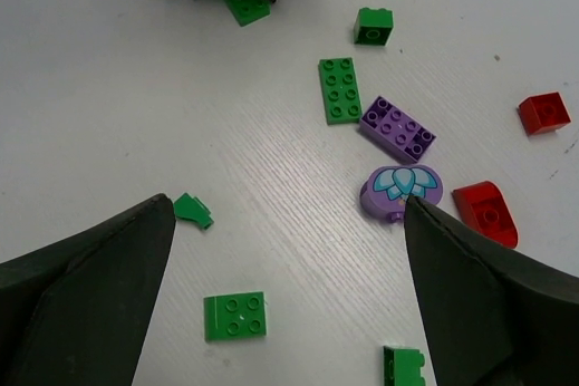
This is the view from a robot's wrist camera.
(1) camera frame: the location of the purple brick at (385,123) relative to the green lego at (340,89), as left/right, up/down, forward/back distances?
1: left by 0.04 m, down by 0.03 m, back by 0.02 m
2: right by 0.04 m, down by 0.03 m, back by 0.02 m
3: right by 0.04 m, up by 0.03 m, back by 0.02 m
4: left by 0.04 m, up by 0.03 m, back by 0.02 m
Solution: 2
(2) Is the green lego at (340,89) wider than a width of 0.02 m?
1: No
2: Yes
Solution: 2
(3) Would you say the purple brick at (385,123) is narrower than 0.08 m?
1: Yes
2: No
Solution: 1
